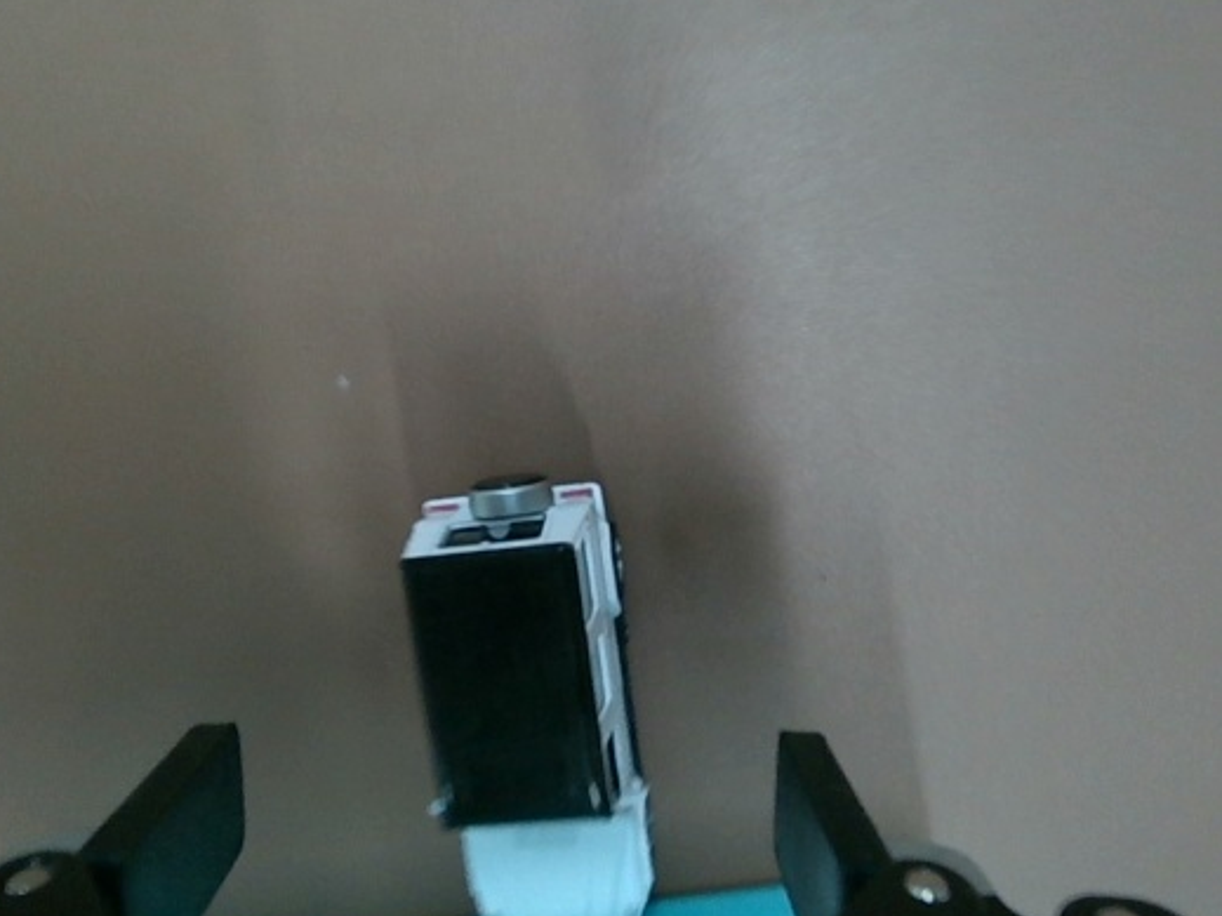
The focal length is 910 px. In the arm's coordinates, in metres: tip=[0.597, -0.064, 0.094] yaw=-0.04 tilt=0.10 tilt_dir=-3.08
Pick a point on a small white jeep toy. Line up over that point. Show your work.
Small white jeep toy: at (519, 724)
Where the gripper would land: (547, 664)
Error right in the image ≈ -0.007 m
Error up in the image ≈ -0.015 m
Image right, in the arm's axes = (cos(yaw), sin(yaw)) = (cos(-0.04), sin(-0.04)) = (0.999, -0.040)
Image up, in the arm's axes = (-sin(yaw), cos(yaw)) = (0.040, 0.999)
Move = error right * image right + error up * image up = -0.007 * (0.999, -0.040) + (-0.015) * (0.040, 0.999) = (-0.008, -0.015) m
Target = tip + move = (0.597, -0.064) + (-0.008, -0.015) = (0.589, -0.079) m
Length of the move = sqrt((-0.008)^2 + (-0.015)^2) = 0.017 m
Already lined up (within 0.02 m)? 0.017 < 0.02, so yes
